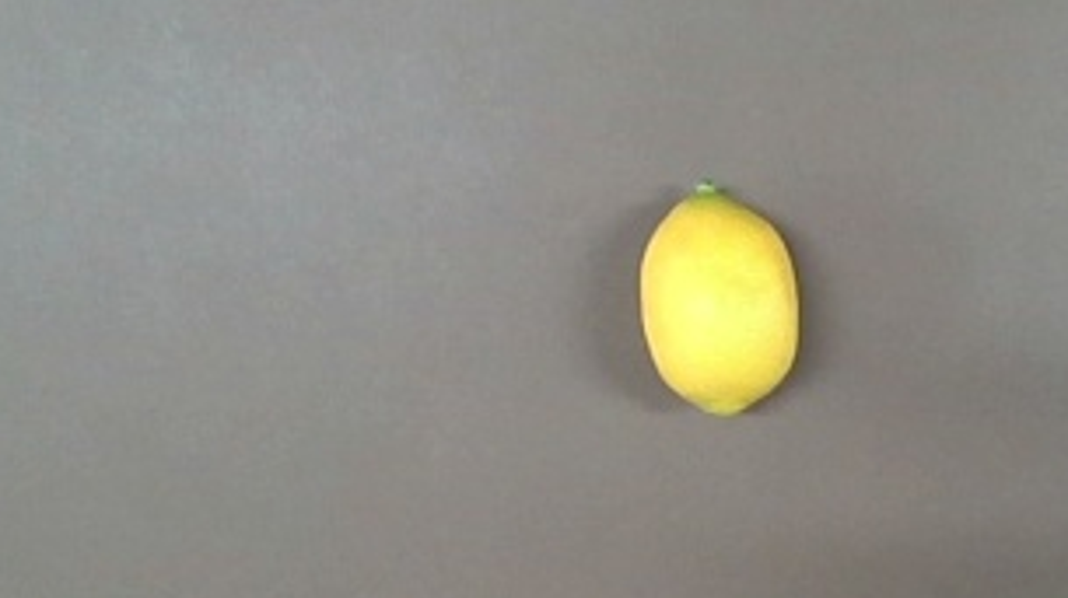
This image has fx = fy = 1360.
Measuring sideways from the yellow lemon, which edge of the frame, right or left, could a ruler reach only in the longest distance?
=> left
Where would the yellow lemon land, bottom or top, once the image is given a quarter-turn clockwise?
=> bottom
